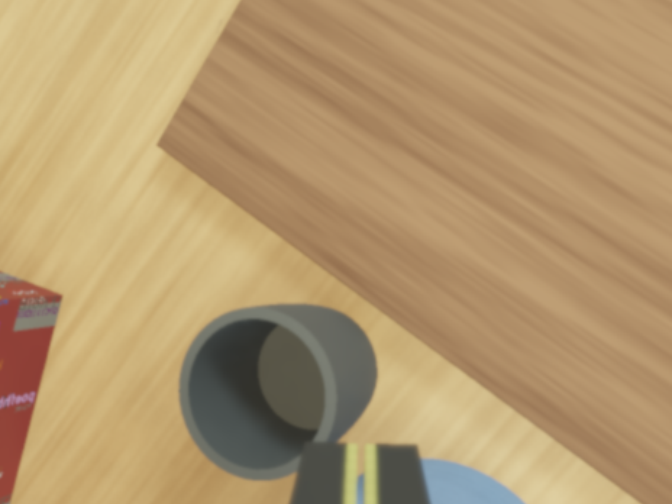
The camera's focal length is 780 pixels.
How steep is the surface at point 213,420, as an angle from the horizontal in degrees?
89°
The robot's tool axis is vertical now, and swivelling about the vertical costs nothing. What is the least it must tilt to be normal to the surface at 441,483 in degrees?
88°
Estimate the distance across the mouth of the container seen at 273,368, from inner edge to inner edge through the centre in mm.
33 millimeters
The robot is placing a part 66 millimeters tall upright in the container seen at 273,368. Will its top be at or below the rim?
Nope
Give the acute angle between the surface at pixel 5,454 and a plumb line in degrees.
0°
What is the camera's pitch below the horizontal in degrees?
70°
